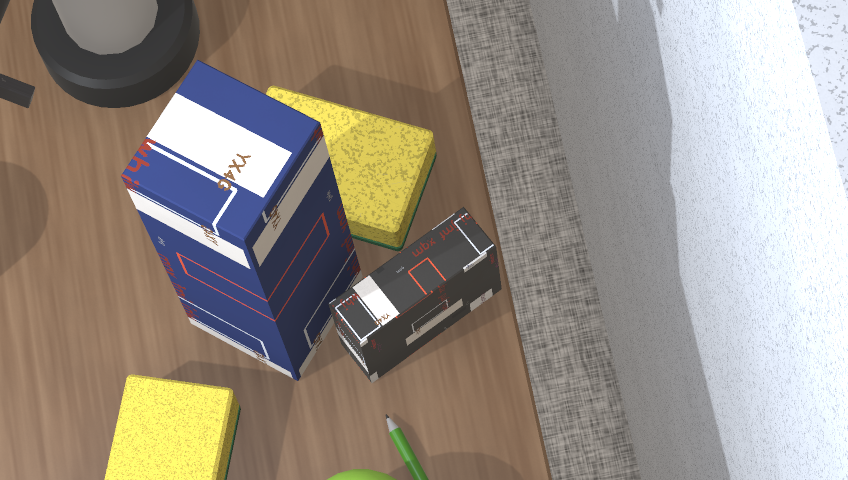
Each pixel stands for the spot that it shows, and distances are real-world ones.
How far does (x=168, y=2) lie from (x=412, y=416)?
28.3cm

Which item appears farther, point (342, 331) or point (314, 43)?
point (314, 43)

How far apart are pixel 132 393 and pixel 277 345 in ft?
0.287

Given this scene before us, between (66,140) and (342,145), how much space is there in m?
0.170

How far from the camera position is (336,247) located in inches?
54.53

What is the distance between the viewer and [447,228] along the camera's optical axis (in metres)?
1.394

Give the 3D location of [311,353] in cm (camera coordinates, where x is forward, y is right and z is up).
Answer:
(143.9, -6.3, -6.3)

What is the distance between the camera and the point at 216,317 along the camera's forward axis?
141.1cm

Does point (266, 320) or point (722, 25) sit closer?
point (722, 25)

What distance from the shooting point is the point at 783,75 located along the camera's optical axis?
0.977m

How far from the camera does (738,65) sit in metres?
1.095

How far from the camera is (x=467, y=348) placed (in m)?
1.441

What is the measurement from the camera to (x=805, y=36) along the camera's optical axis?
91.6 cm

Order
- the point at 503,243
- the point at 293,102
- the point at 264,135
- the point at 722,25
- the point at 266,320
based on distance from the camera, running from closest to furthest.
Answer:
the point at 722,25 → the point at 264,135 → the point at 266,320 → the point at 293,102 → the point at 503,243

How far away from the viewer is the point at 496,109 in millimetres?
2395

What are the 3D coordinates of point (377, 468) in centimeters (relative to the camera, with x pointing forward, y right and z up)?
(142.0, -2.6, -12.6)

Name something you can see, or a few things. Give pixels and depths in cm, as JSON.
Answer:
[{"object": "box", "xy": [245, 217], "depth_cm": 124.2}]

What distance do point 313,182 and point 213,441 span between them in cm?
18.3
